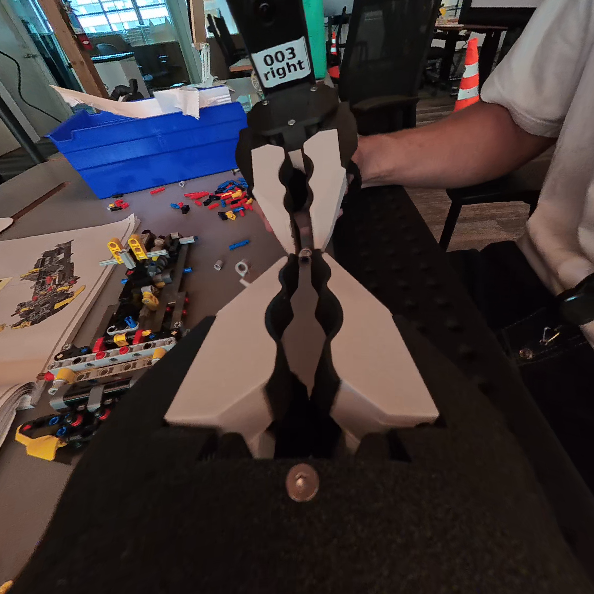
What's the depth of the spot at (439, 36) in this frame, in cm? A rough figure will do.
361 cm.
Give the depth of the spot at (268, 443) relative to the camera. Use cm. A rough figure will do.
17 cm.
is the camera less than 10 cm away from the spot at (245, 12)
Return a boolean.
False
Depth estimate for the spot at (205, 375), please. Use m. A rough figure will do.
0.08 m.
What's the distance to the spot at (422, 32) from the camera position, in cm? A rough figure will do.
88 cm.
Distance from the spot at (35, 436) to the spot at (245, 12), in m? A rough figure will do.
0.29 m.
